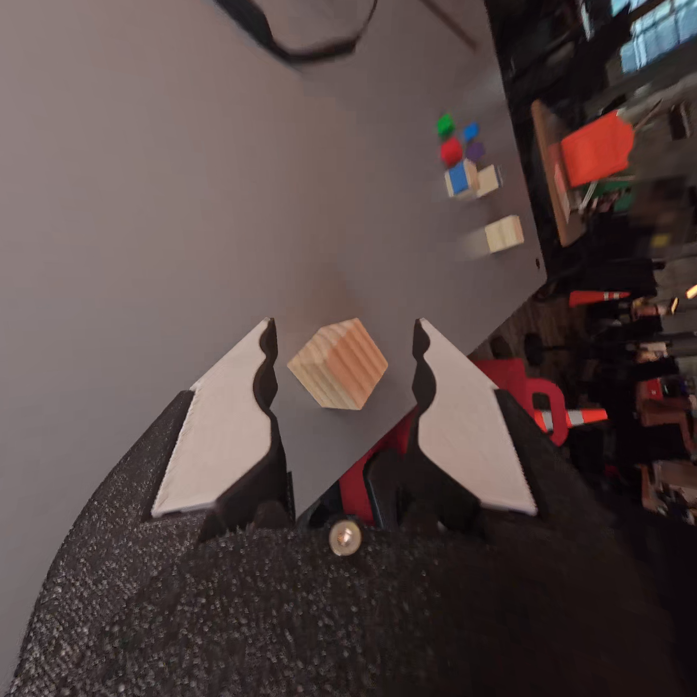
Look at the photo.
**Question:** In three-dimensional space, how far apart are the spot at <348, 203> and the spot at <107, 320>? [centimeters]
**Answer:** around 24.9 centimeters

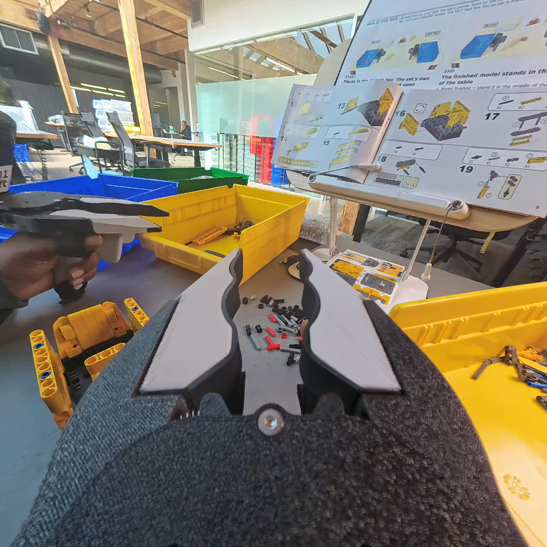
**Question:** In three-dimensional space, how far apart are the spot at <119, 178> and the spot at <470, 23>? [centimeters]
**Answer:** around 69.1 centimeters

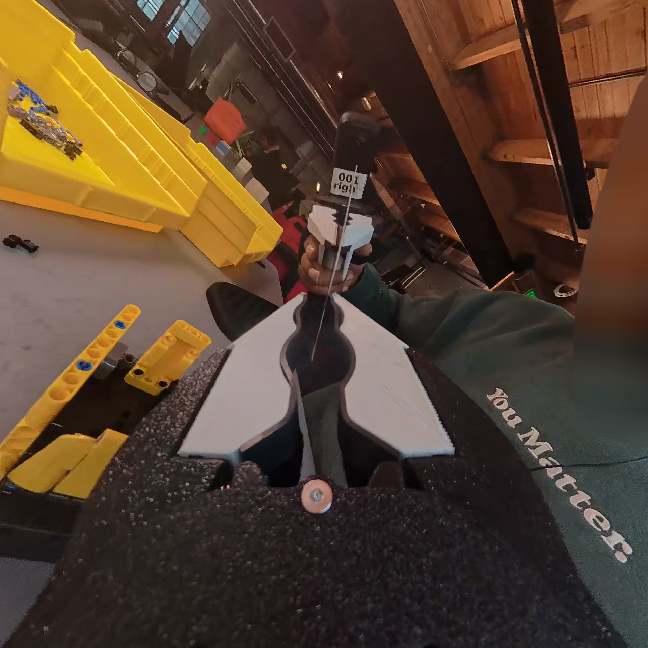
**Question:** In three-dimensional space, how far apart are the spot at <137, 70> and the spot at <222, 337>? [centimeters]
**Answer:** around 87.4 centimeters

